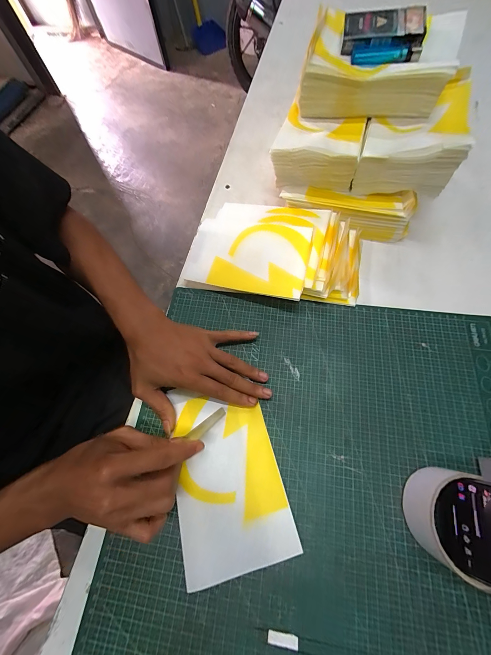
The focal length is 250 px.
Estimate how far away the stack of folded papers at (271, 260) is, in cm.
36.9
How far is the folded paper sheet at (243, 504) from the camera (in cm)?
27.4
